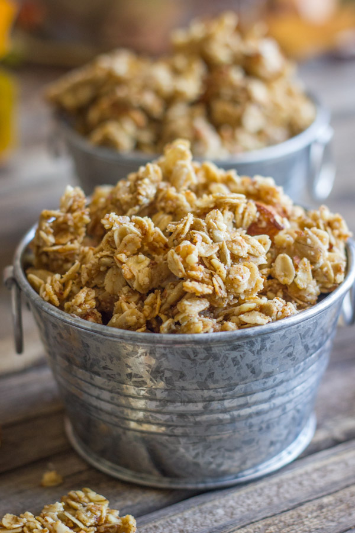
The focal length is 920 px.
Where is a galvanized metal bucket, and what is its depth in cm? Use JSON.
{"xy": [274, 161], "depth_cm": 36.7}
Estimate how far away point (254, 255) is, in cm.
26.6
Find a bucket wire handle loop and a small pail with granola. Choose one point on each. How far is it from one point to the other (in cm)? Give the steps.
Bucket wire handle loop: at (15, 307), depth ≈ 28.9 cm
Small pail with granola: at (198, 109), depth ≈ 38.1 cm
Gap across the image ≈ 9.8 cm
Depth gap = 38.1 − 28.9 = 9.2 cm
Straight-line distance = √(gap across the image² + depth gap²) = √(9.8² + 9.2²) = 13.4 cm
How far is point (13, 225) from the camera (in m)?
0.41
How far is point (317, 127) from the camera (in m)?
0.39
